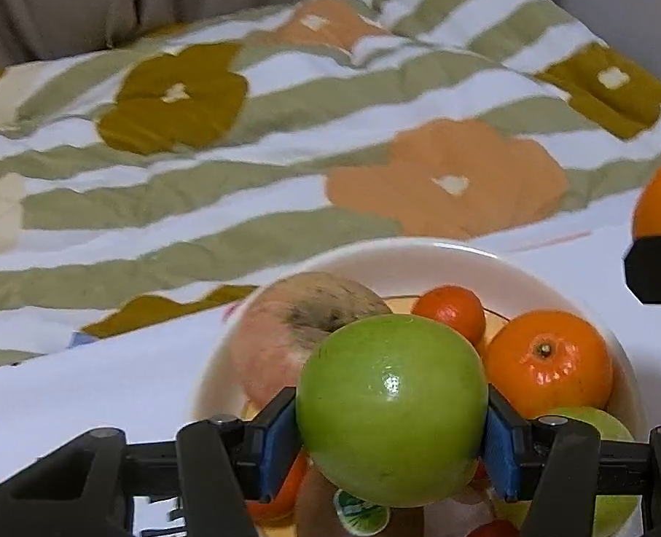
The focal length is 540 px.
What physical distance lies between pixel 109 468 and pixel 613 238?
318mm

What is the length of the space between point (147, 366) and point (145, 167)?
19.95 inches

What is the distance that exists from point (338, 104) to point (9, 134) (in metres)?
0.60

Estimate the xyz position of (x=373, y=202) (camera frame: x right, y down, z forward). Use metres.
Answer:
(0.048, -0.075, 0.608)

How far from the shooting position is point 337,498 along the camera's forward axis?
0.584 feet

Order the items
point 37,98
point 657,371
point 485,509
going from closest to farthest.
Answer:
point 485,509, point 657,371, point 37,98

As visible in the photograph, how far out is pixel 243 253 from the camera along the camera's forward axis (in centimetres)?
59.2

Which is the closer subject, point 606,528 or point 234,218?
point 606,528

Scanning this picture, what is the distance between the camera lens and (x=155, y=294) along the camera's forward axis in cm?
58.3

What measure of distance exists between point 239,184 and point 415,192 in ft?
0.71

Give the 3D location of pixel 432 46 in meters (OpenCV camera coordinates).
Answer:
(0.152, -0.346, 0.783)

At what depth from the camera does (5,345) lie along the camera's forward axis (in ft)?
1.79

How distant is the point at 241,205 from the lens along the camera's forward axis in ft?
2.09

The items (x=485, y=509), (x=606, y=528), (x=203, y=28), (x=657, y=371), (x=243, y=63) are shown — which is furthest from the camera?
(x=203, y=28)

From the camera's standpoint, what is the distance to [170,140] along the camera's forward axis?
2.476 feet

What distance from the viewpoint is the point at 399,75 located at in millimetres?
737

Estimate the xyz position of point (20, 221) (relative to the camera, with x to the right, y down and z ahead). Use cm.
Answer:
(-42.2, -6.4, 65.0)

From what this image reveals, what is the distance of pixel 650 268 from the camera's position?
4.11 inches

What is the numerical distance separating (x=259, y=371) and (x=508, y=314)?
5.29 inches

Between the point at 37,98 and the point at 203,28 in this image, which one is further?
the point at 203,28

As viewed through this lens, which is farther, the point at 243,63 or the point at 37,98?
the point at 37,98

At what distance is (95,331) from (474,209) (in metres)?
0.44

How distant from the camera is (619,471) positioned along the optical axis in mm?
87
